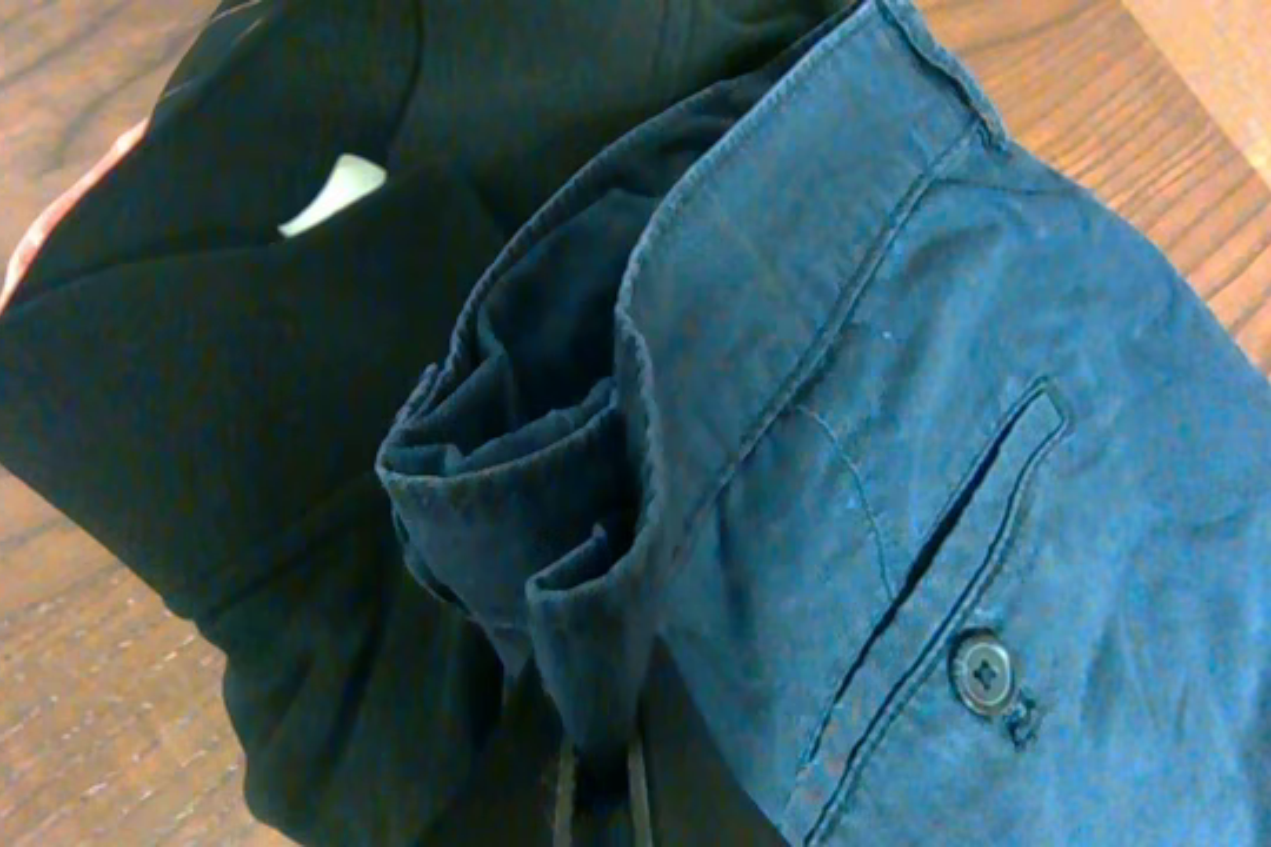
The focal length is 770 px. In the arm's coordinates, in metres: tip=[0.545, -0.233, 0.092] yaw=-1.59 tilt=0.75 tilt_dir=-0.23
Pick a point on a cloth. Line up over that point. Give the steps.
Cloth: at (846, 424)
Spot straight below the gripper: (598, 700)
Gap right in the image ≈ 0.068 m
Gap up in the image ≈ 0.056 m
Image right, in the arm's axes = (cos(yaw), sin(yaw)) = (cos(-1.59), sin(-1.59)) = (-0.019, -1.000)
Image up, in the arm's axes = (-sin(yaw), cos(yaw)) = (1.000, -0.019)
Move = gap right × image right + gap up × image up = 0.068 × (-0.019, -1.000) + 0.056 × (1.000, -0.019) = (0.055, -0.069) m
Target = tip + move = (0.545, -0.233) + (0.055, -0.069) = (0.600, -0.302) m
Length of the move = √(0.055² + (-0.069)²) = 0.088 m
Lined up to begin with (within 0.02 m)? 0.088 ≥ 0.02, so no
